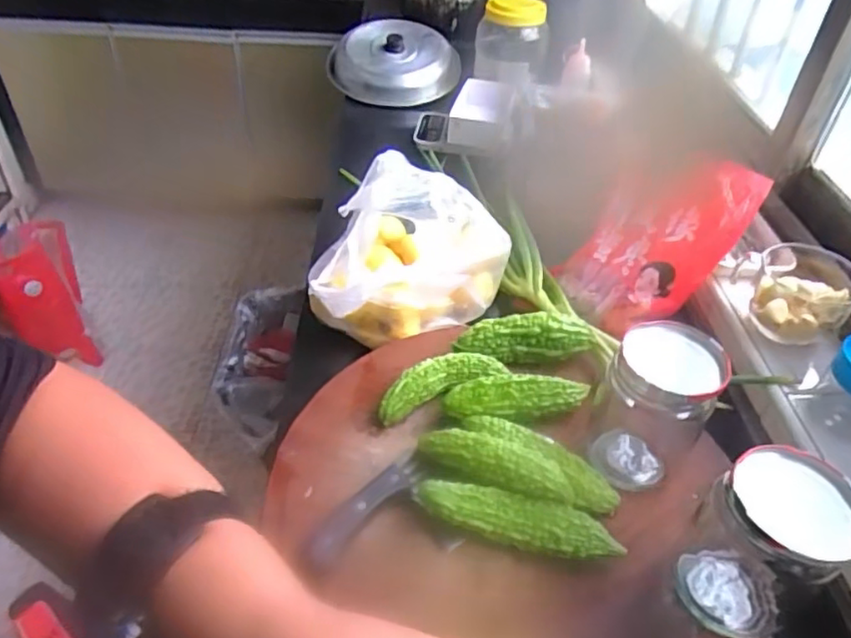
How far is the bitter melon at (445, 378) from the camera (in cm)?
64.4
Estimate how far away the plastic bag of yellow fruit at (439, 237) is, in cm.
79.7
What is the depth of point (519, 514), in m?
0.508
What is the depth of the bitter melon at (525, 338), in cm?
68.1
